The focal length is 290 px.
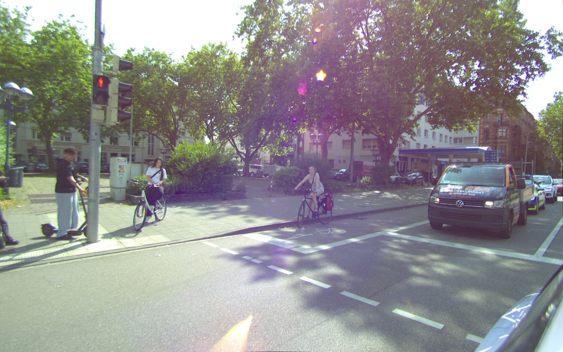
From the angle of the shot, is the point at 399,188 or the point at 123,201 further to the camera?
the point at 399,188

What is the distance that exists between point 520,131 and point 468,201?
77.2m

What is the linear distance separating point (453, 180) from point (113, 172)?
39.2 feet

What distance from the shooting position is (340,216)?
10.1 meters

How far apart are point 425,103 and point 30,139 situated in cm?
6920

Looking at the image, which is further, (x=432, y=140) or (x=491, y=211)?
(x=432, y=140)

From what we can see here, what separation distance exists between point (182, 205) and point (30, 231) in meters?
4.52

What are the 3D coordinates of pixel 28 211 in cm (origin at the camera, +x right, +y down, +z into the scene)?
(-710, 107, 830)

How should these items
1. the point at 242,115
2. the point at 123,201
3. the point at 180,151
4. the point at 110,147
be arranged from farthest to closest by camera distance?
the point at 110,147
the point at 242,115
the point at 180,151
the point at 123,201

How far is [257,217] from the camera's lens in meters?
8.69

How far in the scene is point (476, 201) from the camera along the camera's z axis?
7.41 metres

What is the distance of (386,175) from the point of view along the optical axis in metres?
23.9

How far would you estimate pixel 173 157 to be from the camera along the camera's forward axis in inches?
511

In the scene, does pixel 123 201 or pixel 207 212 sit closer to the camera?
pixel 207 212

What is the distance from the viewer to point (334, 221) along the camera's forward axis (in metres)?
9.30

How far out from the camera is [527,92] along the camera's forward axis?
71.0 ft

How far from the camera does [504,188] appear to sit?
741cm

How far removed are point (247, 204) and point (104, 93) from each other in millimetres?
6752

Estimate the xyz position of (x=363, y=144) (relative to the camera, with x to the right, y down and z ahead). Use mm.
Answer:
(14416, -4556, 49031)

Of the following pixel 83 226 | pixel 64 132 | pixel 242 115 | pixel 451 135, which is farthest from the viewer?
pixel 451 135

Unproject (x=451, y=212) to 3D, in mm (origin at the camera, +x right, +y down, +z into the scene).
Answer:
(4635, 1018, 7770)

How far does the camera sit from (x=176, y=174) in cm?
1258

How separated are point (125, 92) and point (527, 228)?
36.7 ft
